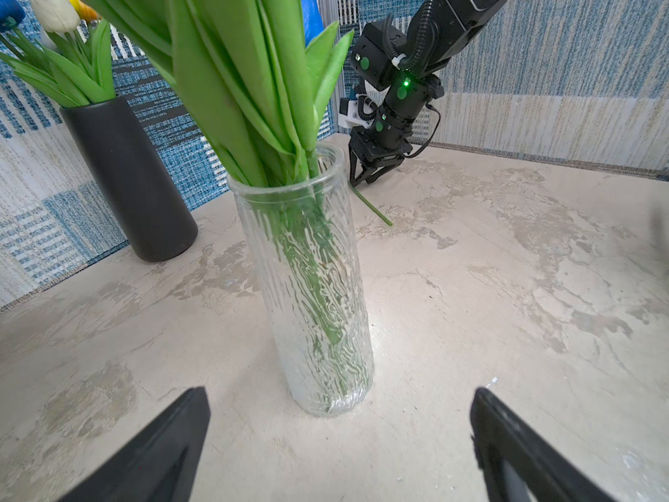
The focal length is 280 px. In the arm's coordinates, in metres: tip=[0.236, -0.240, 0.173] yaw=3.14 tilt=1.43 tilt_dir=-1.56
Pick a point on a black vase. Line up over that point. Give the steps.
Black vase: pixel (139, 189)
Going straight down, the gripper lands: below the image
Error right in the image ~ -0.271 m
Error up in the image ~ 0.312 m
Image right, in the arm's axes = (cos(yaw), sin(yaw)) = (cos(3.14), sin(3.14)) = (-1.000, 0.002)
Image up, in the arm's axes = (-sin(yaw), cos(yaw)) = (-0.002, -1.000)
Move = error right * image right + error up * image up = -0.271 * (-1.000, 0.002) + 0.312 * (-0.002, -1.000) = (0.270, -0.313) m
New position = tip + move = (0.236, -0.240) + (0.270, -0.313) = (0.506, -0.553) m
Length of the move = sqrt(0.270**2 + (-0.313)**2) = 0.413 m
Already lined up (within 0.02 m)? 0.413 >= 0.02, so no
